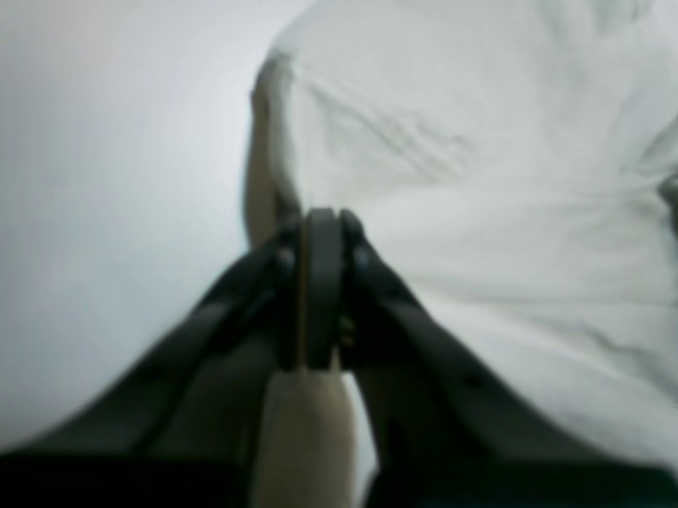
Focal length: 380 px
Prompt: What depth does the camera see the spot at [666, 176] at? [cm]
Response: 19.3 centimetres

Prompt: The spot at [181, 27]: how much farther than the spot at [40, 248]? [cm]
Response: 2.1 centimetres

Prompt: how far apart the spot at [40, 248] and the spot at [424, 277]
[cm]
Response: 12.8 centimetres

Prompt: Of the spot at [522, 91] and the spot at [424, 277], which lies nearer to the camera?
Response: the spot at [424, 277]

